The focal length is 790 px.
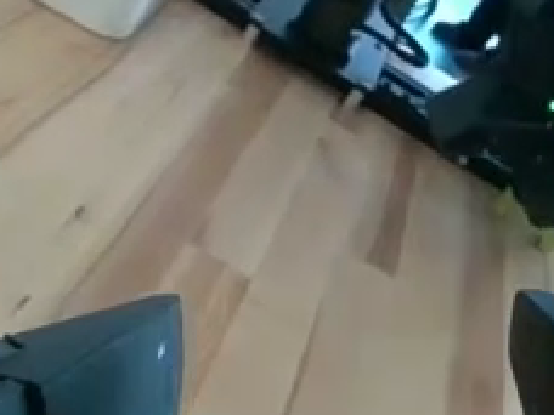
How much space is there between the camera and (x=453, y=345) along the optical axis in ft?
1.69

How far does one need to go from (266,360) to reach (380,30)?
1.361ft

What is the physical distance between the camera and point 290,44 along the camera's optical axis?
0.68 meters

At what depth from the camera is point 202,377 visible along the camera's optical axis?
39.3 centimetres

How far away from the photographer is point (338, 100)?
694 millimetres

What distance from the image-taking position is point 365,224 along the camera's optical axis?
0.57m

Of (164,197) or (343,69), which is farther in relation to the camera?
(343,69)

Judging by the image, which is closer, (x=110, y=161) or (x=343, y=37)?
(x=110, y=161)

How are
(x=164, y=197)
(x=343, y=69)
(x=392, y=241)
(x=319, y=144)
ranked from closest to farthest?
(x=164, y=197) < (x=392, y=241) < (x=319, y=144) < (x=343, y=69)

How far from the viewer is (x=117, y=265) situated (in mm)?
421

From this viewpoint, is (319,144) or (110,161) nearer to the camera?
(110,161)

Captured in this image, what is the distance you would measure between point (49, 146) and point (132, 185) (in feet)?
0.17

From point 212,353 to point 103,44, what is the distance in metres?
0.27

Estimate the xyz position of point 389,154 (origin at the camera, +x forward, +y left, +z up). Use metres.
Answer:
(0.667, -0.095, 0.045)

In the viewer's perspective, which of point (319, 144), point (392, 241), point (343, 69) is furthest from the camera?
point (343, 69)

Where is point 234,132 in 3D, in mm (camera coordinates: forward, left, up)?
(573, 31, 55)

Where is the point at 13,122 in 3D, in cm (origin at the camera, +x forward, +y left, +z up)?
(46.2, 15.5, 5.0)

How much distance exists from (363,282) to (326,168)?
11.5 centimetres

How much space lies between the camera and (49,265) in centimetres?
39.8

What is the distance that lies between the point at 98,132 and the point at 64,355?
1.414ft

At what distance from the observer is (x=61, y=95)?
0.51 metres

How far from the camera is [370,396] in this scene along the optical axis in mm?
441

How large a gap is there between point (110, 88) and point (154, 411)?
0.47 m
